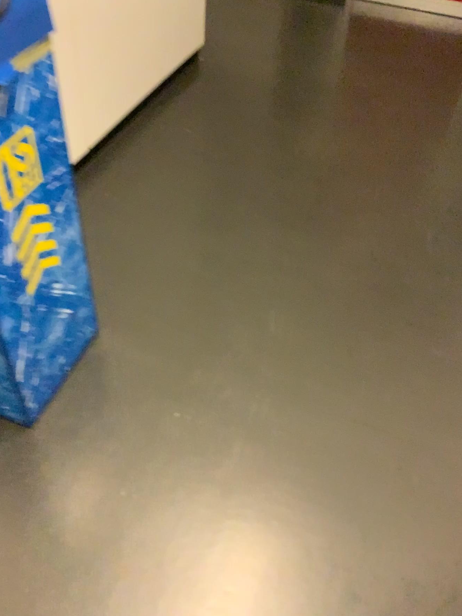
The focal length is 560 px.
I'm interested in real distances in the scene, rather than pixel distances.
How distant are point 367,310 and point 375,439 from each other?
1.60ft

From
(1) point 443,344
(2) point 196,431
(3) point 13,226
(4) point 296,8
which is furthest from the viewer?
(4) point 296,8

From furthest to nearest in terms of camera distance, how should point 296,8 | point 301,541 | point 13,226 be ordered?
point 296,8
point 301,541
point 13,226

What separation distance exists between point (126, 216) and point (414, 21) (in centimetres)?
294

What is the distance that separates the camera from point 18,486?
53.8 inches

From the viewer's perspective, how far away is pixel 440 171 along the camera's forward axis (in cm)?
252

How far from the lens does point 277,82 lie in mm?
3041

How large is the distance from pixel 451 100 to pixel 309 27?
117 centimetres

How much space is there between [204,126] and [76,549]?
1.98 metres

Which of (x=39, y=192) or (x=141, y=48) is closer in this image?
(x=39, y=192)

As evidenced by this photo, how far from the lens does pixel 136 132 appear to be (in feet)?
8.49

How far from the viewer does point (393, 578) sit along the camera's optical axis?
1.28 meters

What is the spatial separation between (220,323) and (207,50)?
2.19 metres

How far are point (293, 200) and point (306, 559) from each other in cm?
142

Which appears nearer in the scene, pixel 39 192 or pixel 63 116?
pixel 39 192

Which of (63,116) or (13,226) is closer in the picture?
(13,226)

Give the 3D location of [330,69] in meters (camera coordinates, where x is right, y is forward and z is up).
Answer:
(0.57, 3.20, 1.38)

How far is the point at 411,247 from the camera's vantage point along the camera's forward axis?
6.96 feet

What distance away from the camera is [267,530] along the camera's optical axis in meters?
1.34

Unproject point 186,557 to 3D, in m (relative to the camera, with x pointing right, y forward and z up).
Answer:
(-0.10, 1.28, -0.56)

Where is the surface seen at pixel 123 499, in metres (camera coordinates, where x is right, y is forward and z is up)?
(-0.26, 1.36, -0.46)

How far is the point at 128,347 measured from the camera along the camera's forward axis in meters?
1.69

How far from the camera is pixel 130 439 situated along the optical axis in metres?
1.48
